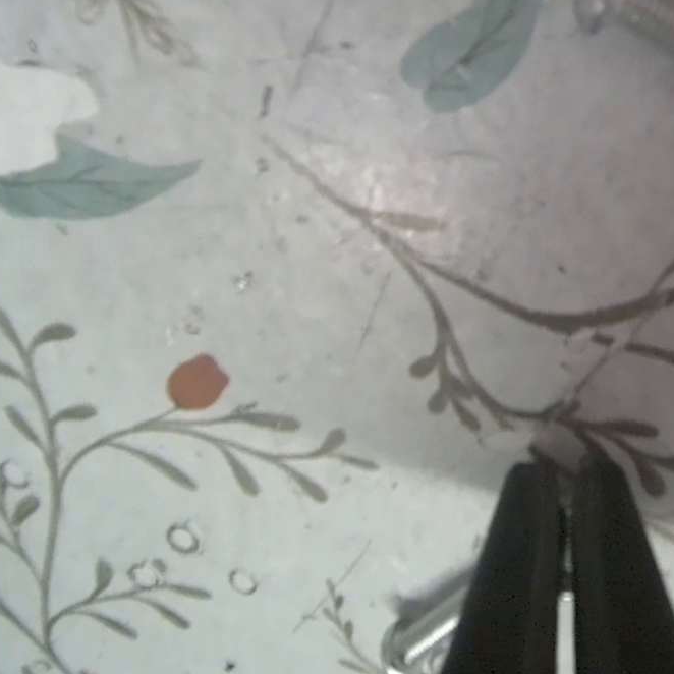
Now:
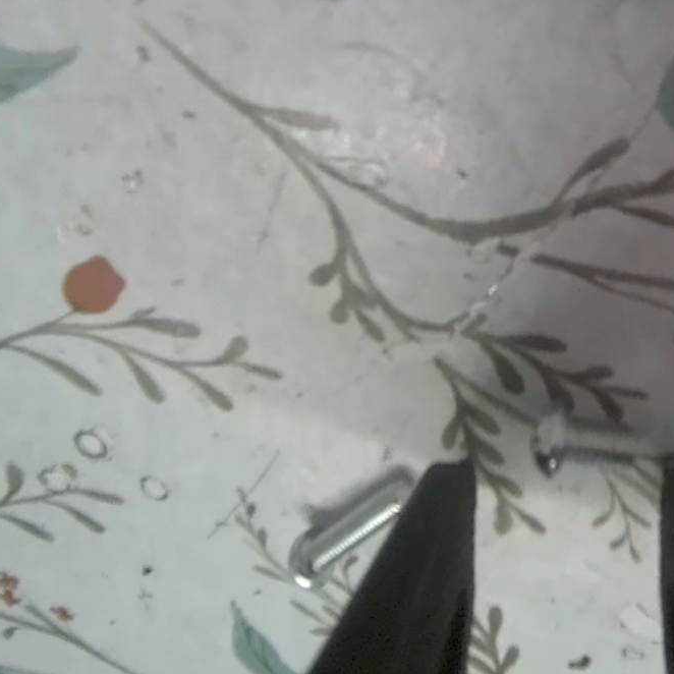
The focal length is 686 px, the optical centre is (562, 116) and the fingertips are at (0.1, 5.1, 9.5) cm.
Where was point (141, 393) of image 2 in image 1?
[236, 487]
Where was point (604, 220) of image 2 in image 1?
out of view
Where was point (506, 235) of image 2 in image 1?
[601, 325]
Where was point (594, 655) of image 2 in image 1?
out of view
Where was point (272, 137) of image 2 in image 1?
[380, 239]
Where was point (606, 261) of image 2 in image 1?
out of view
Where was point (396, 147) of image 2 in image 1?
[498, 245]
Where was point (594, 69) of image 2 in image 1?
out of view
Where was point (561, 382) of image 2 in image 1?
[653, 467]
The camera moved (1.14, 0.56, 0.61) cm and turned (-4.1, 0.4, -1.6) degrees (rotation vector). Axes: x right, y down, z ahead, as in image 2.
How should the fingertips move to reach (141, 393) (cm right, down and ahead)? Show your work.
Match in image 1: (236, 487)
Lens distortion: small
Corrected for the turn = (236, 487) rotated by (4.1, -0.4, 1.6) degrees = (232, 418)
Disparity in x = 232 - 141 = 91 px
Pixels from centre = 232 - 562 = -330 px
Depth = (focal length · move right - pixels from centre · move ahead) / disparity = (686 · 1.14 - (-330) · 0.61) / 91 = (782.04 - (-201.3)) / 91 = 983.34 / 91 = 10.8 cm
Right of the camera ≈ -6.7 cm
Down from the camera ≈ 4.1 cm
Offset = (right, down, depth) - fingertips = (-6.7, 4.1, 10.8) - (0.1, 5.1, 9.5) = (-6.8, -1.0, 1.3) cm
Is that point where the fingertips would close? no
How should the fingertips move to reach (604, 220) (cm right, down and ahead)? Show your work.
Match in image 1: out of view, so can't triangulate
Depth ≈ 8.7 cm
Right of the camera = (x - centre x) · depth / focal length = (604 - 562) · 8.7 / 686 = 0.5 cm
Down from the camera = (y - centre y) · depth / focal length = (220 - 116) · 8.7 / 686 = 1.3 cm
Offset = (right, down, depth) - fingertips = (0.5, 1.3, 8.7) - (0.1, 5.1, 9.5) = (0.4, -3.8, -0.8) cm
Is that point where the fingertips would close? no
